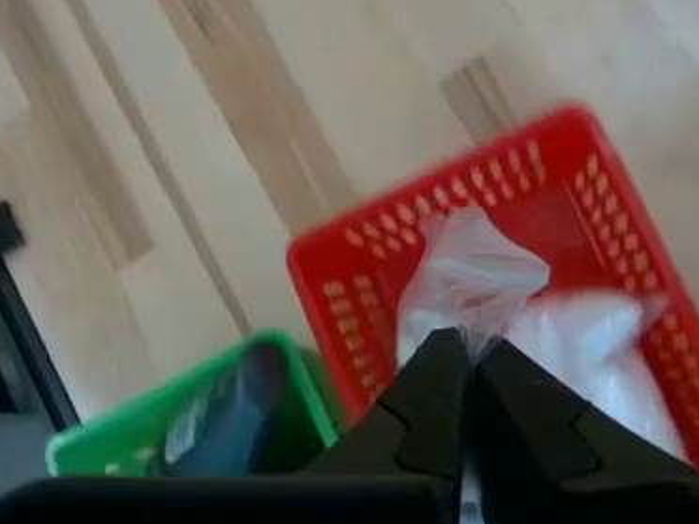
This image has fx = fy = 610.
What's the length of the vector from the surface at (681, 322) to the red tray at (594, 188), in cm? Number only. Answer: 5.4
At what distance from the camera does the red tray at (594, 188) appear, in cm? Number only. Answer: 20.4
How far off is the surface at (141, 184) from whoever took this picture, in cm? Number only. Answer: 30.2
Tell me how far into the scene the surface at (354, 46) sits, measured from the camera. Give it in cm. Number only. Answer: 26.7
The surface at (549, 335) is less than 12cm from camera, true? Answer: no
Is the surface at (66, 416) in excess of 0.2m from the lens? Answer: yes
